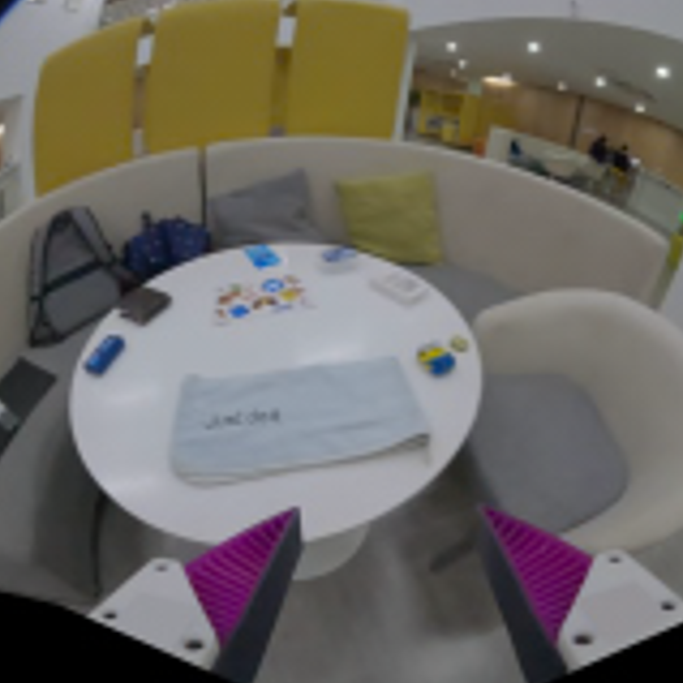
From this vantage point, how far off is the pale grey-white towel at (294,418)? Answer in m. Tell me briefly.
The pale grey-white towel at (294,418) sits about 0.55 metres away.
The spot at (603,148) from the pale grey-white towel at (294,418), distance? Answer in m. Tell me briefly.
roughly 8.78 metres
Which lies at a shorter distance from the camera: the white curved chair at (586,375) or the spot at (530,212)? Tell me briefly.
The white curved chair at (586,375) is nearer.
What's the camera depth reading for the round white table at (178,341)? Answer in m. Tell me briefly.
The depth is 0.69 metres.
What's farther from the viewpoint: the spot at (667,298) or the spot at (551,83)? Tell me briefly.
The spot at (551,83), by depth.
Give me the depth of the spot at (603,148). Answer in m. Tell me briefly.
5.77 metres.
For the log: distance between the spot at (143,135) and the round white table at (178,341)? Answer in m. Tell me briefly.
roughly 1.23 metres
